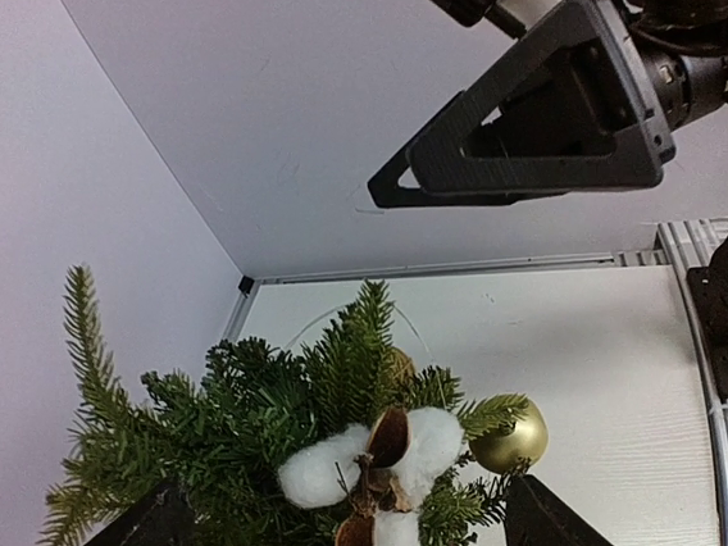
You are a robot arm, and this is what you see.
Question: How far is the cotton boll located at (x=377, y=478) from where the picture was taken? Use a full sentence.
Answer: The cotton boll located at (x=377, y=478) lies at roughly 6.2 in from the camera.

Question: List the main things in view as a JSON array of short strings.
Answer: ["artificial evergreen branches", "white cotton tufts", "brown dried husks", "gold ball ornament", "black gripper with open triangular fingers", "white surface", "pale walls"]

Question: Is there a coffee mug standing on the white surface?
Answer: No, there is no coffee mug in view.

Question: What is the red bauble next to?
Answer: The bauble is gold, not red; it's next to green sprigs and white fluff.

